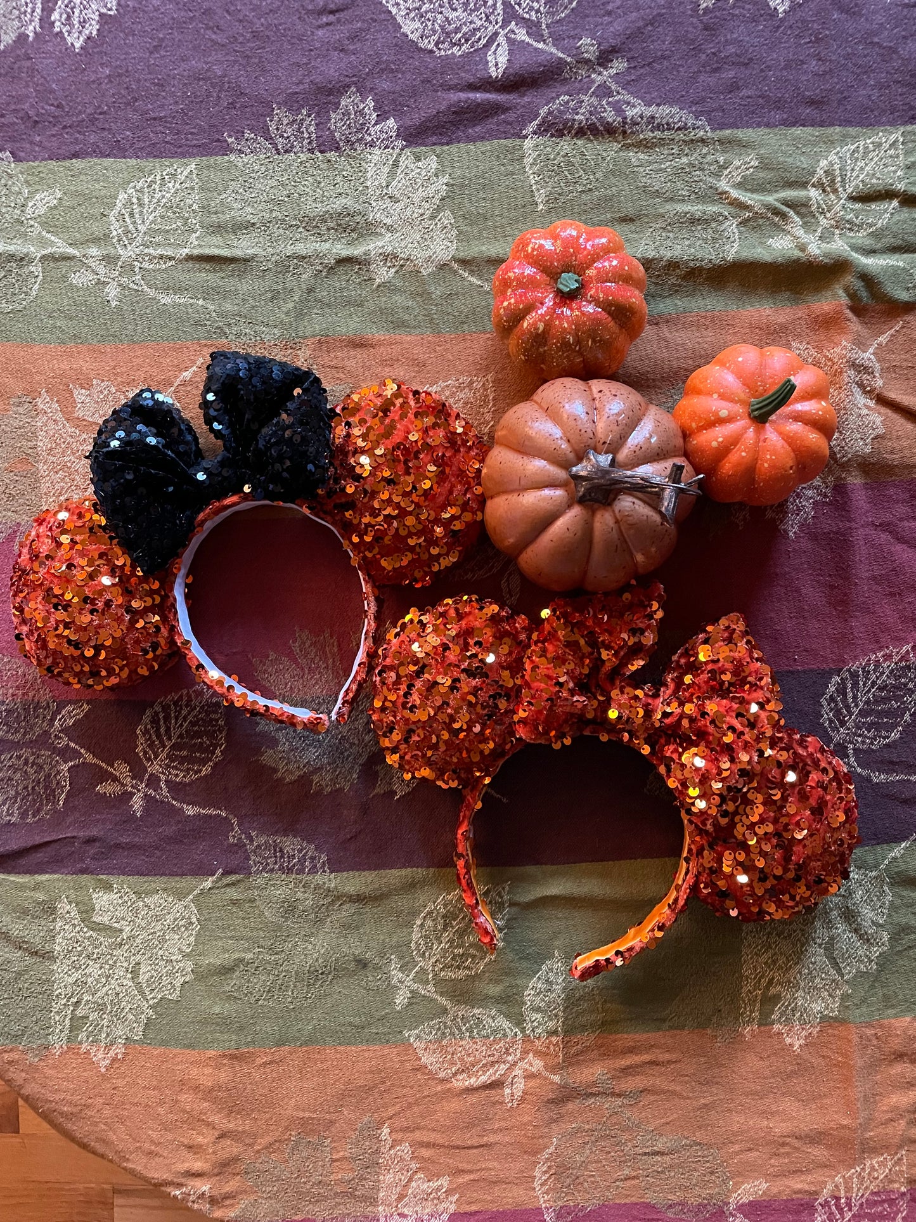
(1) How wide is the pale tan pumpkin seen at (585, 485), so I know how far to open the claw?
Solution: about 10.3 cm
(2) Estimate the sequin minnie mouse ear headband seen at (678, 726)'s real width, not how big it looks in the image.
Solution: about 25.9 cm
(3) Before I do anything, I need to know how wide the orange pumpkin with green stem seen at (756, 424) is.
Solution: about 7.9 cm
